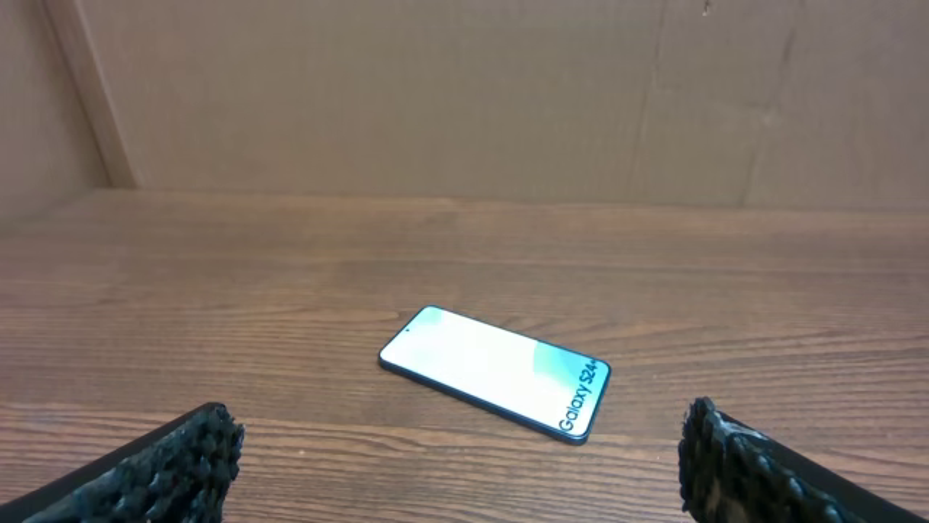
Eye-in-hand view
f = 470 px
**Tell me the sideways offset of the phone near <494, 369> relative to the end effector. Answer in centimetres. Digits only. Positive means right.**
2.0

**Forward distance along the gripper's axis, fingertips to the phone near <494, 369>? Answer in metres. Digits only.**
0.199

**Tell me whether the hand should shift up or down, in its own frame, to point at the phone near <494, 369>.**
down

